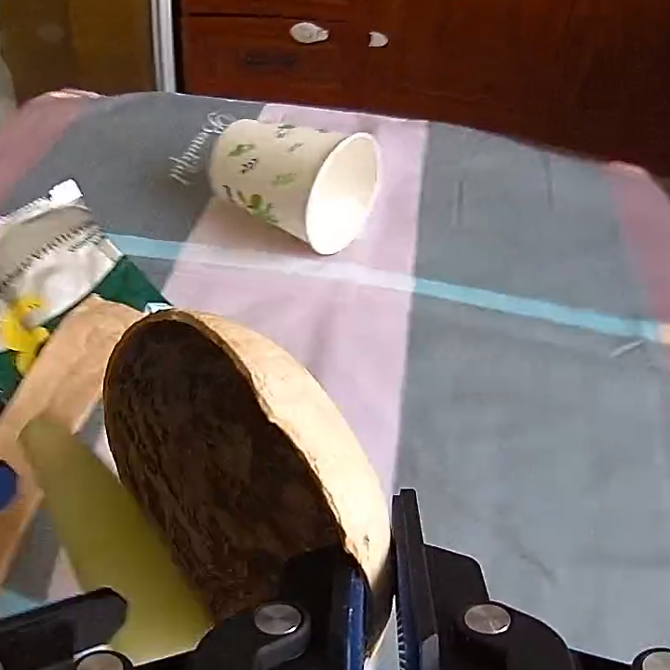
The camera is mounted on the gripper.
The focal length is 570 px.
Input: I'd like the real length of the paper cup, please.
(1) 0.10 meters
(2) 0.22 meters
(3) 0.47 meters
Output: 1
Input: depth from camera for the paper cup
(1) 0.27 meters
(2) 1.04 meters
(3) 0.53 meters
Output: 1
